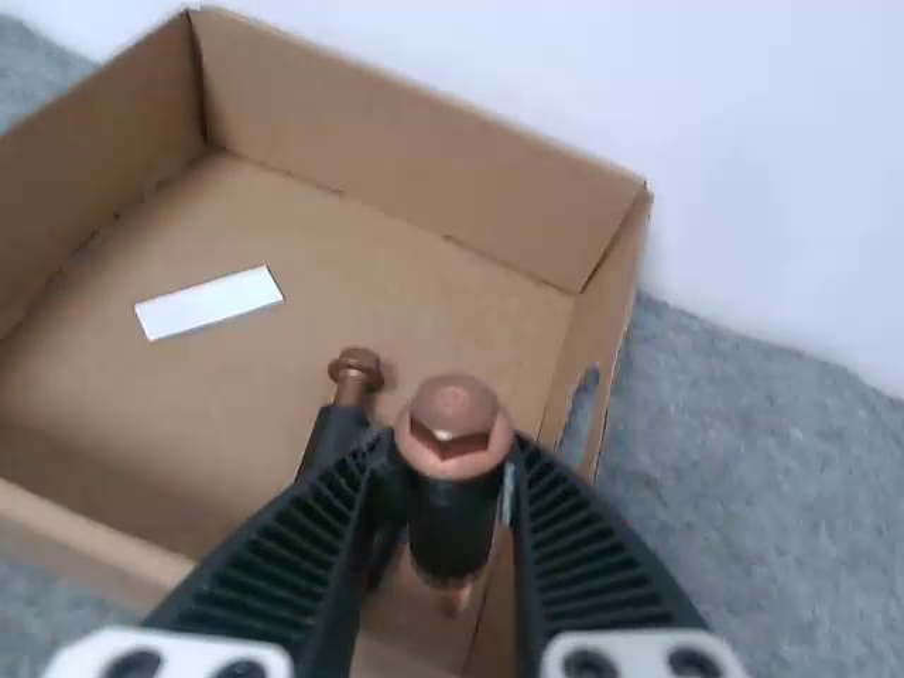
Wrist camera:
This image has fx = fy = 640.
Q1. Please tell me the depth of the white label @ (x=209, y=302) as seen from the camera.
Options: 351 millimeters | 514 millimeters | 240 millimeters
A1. 240 millimeters

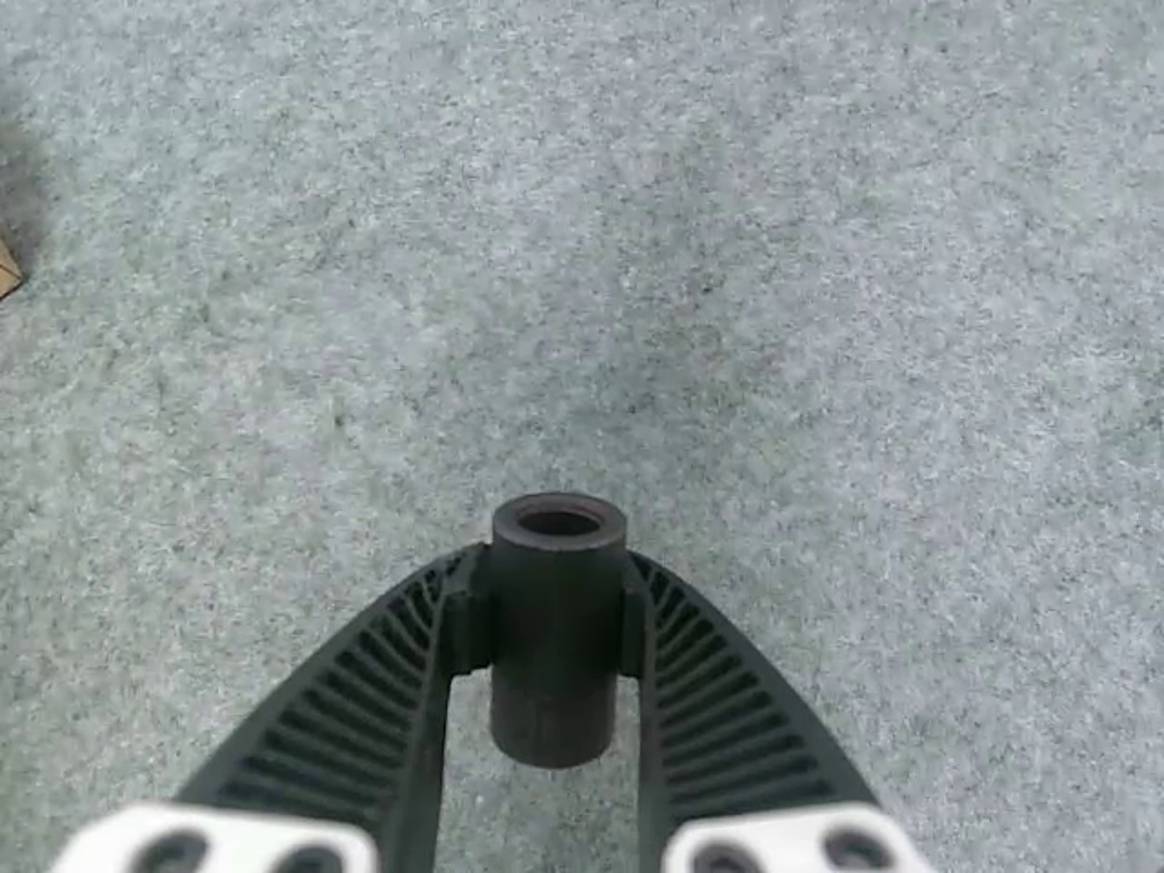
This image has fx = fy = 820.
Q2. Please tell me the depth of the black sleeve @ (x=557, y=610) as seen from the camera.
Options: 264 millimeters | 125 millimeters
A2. 125 millimeters

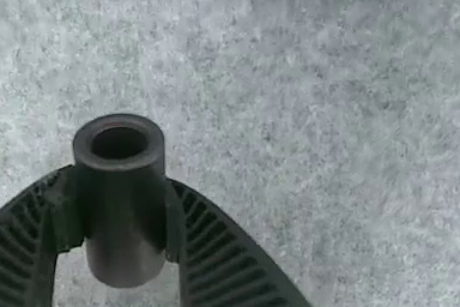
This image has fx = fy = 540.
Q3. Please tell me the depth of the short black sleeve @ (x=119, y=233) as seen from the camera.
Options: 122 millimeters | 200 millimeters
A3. 122 millimeters

